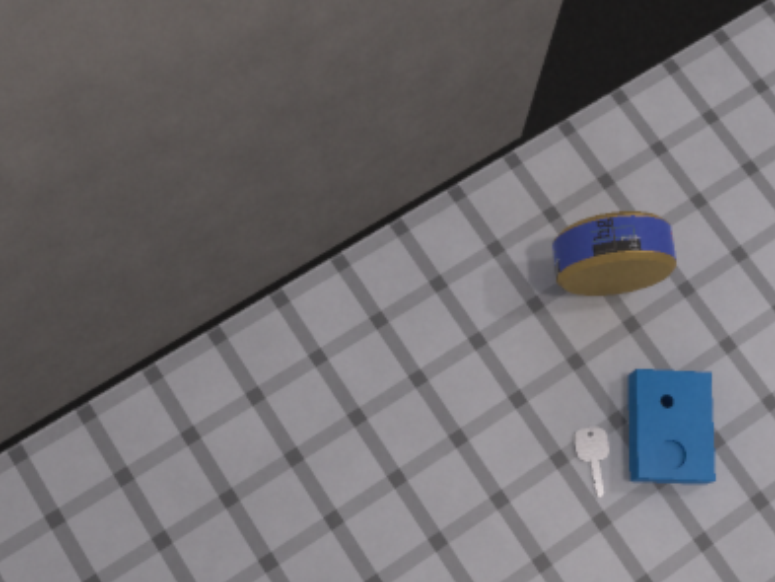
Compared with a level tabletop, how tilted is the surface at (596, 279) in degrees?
90
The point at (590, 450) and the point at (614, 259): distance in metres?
0.141
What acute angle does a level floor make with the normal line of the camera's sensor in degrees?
71
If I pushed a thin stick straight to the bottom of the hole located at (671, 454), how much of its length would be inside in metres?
0.005
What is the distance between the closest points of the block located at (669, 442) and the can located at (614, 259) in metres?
0.062
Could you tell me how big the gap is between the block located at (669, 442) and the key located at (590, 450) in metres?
0.016
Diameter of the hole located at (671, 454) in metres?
0.021
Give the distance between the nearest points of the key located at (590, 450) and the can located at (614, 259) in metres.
0.099
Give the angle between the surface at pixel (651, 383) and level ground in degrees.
0
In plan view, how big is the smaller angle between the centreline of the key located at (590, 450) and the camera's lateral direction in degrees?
84
